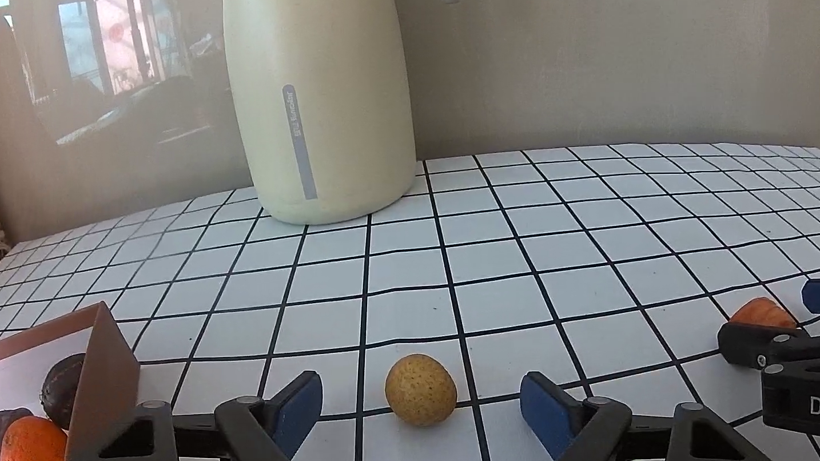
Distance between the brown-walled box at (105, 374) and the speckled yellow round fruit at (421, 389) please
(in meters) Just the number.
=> 0.141
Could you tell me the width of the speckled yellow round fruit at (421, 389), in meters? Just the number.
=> 0.025
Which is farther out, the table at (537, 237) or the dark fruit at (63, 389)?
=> table
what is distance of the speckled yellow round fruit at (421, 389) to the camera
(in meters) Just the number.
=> 0.148
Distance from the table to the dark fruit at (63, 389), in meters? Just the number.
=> 0.273
